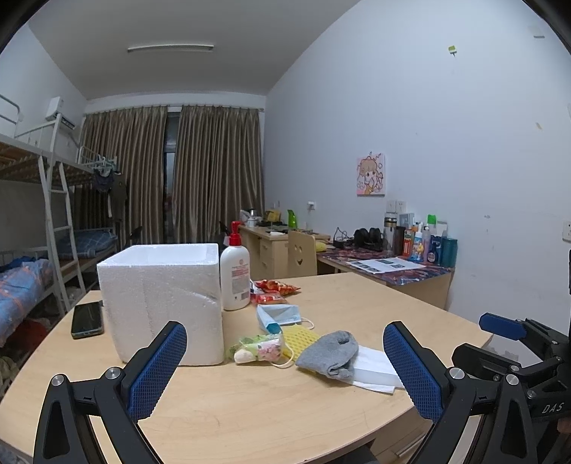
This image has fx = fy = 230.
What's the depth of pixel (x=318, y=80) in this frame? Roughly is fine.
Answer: 2.17m.
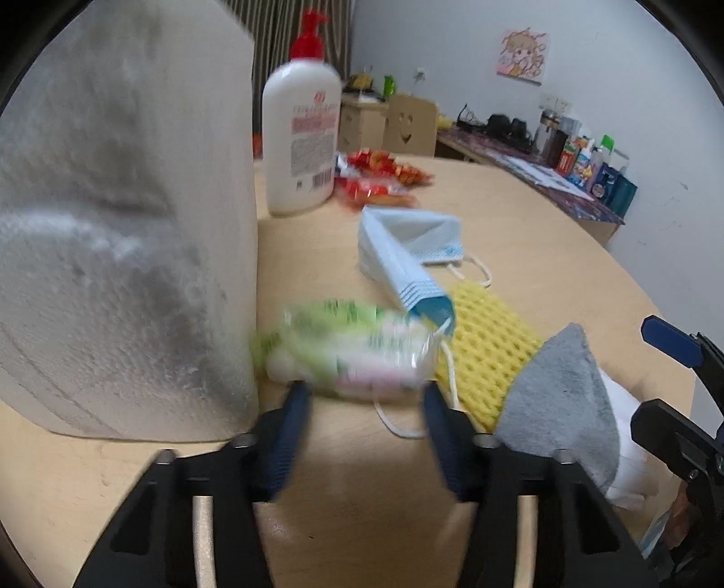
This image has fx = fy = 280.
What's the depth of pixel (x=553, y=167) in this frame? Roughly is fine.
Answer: 0.78m.
